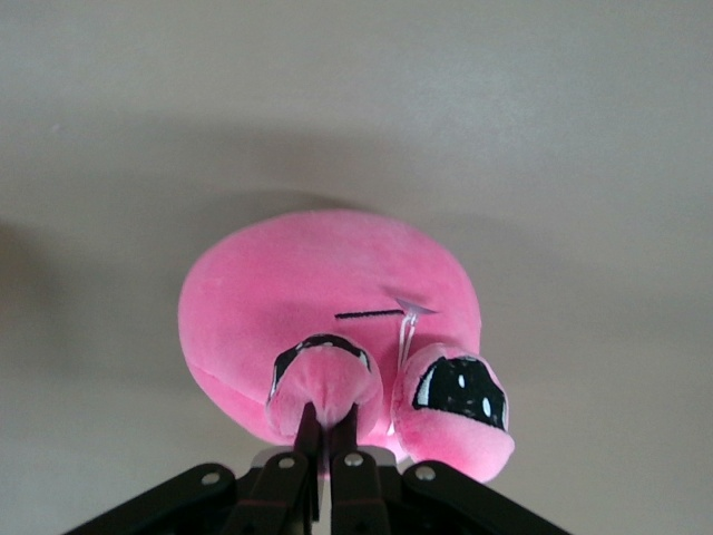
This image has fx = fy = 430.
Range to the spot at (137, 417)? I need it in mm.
About 470 millimetres from the camera.
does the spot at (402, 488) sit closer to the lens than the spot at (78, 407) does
Yes.
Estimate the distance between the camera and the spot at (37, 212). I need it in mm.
The depth is 398 millimetres.
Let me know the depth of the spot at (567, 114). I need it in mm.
Maybe 347 millimetres.
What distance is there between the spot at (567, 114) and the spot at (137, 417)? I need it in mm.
Estimated: 518 millimetres.
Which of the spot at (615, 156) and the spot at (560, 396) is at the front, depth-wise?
The spot at (615, 156) is closer to the camera.
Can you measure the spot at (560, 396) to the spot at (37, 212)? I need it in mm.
They're about 537 millimetres apart.
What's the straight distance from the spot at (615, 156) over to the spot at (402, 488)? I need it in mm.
About 351 millimetres.
